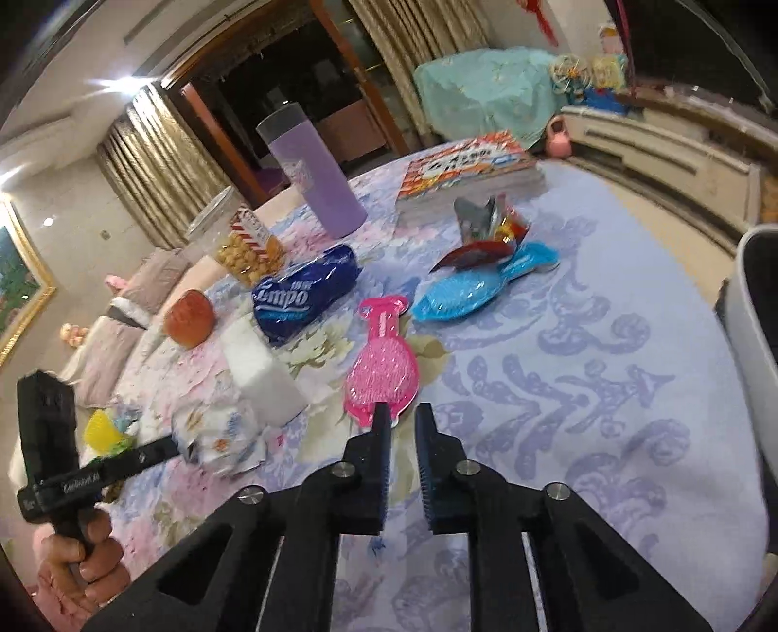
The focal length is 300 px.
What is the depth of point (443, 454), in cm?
8.8
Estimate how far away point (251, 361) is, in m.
0.167
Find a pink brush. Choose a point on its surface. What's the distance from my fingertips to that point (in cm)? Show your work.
Where the fingertips would meet: at (398, 416), depth ≈ 12.9 cm
Pink brush: at (382, 365), depth ≈ 16.8 cm
Ahead = object depth − fingertip depth = 16.8 − 12.9 = 3.9 cm
Right of the fingertips ≈ -0.8 cm
Down from the fingertips ≈ -1.9 cm
Total distance = √(ahead² + right² + down²) = √(3.9² + (-0.8)² + (-1.9)²) = 4.4 cm
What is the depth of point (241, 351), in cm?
17.9
